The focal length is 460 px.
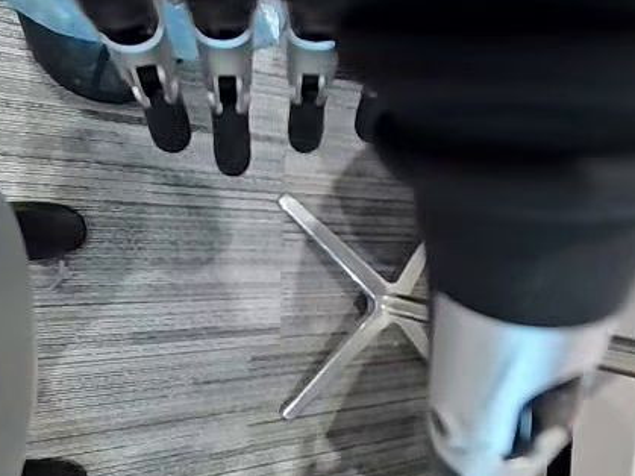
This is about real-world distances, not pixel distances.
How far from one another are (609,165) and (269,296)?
621mm

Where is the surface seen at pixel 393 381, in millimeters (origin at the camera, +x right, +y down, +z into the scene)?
(126, 238, 770)

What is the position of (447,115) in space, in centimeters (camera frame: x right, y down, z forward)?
(1.5, -1.5, 5.6)

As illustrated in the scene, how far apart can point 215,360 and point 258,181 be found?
0.257 metres

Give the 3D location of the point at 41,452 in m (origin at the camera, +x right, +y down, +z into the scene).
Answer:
(-0.326, 0.254, 0.515)

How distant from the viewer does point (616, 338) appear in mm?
417

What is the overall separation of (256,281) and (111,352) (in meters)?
0.212

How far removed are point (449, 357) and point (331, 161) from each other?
643 millimetres

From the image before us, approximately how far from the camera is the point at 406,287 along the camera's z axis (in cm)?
72.2

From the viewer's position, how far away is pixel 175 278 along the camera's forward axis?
0.589 m

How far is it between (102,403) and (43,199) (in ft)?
0.851

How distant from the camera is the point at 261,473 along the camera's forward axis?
0.658 m

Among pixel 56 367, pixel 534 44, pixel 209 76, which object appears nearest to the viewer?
pixel 534 44

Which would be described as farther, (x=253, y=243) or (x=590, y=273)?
(x=253, y=243)

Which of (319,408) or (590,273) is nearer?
(590,273)

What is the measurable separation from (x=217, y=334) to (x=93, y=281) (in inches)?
7.01

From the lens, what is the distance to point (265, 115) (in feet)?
2.126

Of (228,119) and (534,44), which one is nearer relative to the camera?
(534,44)

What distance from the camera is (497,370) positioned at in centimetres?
6.9

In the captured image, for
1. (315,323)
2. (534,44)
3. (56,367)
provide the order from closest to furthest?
(534,44), (56,367), (315,323)

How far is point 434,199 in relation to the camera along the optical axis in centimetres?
6.2

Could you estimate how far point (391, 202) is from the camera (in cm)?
76.1

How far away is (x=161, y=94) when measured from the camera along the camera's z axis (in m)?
0.153
